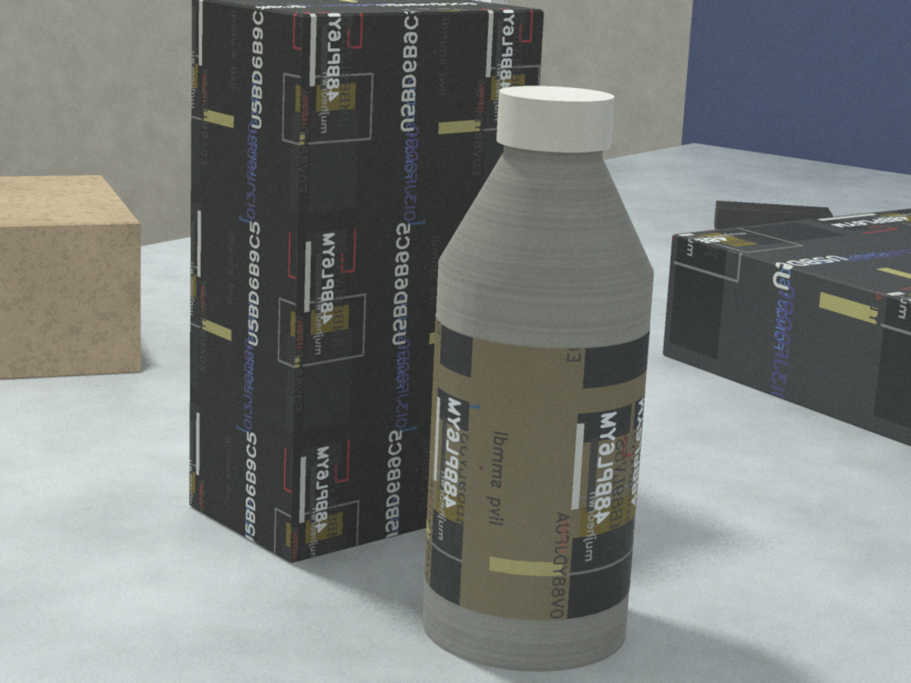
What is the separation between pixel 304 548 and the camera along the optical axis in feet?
1.729

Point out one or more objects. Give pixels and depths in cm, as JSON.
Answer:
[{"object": "bottle", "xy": [538, 398], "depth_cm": 44.2}]

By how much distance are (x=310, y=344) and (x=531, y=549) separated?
10.1 centimetres

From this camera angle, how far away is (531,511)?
1.476 ft

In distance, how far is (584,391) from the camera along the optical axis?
443 mm

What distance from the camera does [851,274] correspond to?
2.286ft

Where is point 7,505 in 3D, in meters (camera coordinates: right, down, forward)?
(-0.145, 0.053, 0.561)

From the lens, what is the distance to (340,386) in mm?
521

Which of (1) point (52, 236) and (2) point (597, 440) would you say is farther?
(1) point (52, 236)

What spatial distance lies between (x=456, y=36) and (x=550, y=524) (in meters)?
0.157

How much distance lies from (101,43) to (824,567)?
14.273 ft

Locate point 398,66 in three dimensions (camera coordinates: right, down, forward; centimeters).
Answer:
(-1.7, -8.1, 50.7)

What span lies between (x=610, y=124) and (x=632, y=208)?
0.675 m

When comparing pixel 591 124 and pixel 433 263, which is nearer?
pixel 591 124

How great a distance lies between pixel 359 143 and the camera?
505 mm

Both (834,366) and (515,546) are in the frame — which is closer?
(515,546)

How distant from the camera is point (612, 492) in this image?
1.499 feet

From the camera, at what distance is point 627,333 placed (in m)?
0.447
